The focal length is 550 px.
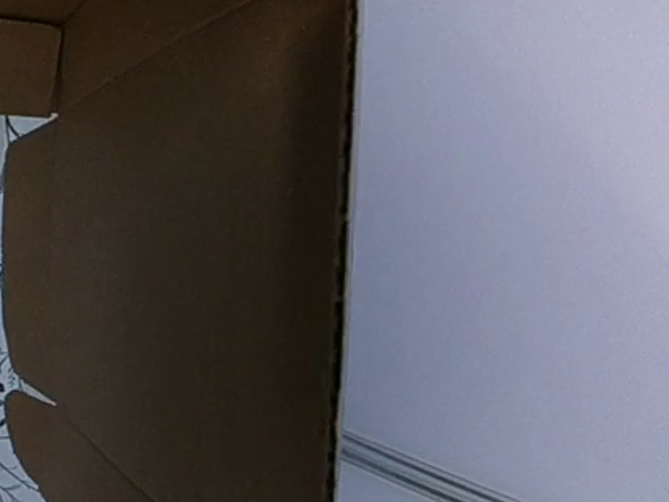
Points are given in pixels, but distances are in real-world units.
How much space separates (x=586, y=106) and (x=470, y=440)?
421 mm

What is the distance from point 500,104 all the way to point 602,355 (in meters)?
0.285

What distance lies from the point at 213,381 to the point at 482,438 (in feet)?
1.904

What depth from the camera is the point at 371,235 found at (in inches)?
25.72

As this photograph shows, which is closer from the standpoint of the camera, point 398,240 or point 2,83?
point 2,83

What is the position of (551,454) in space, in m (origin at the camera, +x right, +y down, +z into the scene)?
(0.264, 0.240, 0.589)

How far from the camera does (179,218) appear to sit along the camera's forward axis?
0.152 metres

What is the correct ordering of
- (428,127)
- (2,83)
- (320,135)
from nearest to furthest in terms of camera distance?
(320,135) → (2,83) → (428,127)

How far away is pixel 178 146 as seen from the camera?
0.153 m

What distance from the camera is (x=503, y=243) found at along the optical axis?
567mm

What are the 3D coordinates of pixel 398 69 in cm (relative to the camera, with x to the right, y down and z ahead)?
(7.1, -20.1, 58.0)

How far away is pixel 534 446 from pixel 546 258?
0.771 ft

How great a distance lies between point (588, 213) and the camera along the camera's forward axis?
0.510 meters

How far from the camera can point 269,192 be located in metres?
0.123

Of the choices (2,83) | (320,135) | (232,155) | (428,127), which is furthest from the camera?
(428,127)

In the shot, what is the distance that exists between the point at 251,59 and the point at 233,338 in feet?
0.226

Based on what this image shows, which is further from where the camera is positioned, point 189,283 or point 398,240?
point 398,240

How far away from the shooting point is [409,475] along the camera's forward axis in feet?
2.252

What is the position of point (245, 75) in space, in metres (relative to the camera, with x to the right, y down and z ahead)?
(-0.022, -0.044, 0.131)

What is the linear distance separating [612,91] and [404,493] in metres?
0.553

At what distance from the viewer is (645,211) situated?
476 millimetres

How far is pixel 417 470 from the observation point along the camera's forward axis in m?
0.687

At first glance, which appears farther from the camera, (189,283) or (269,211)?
(189,283)
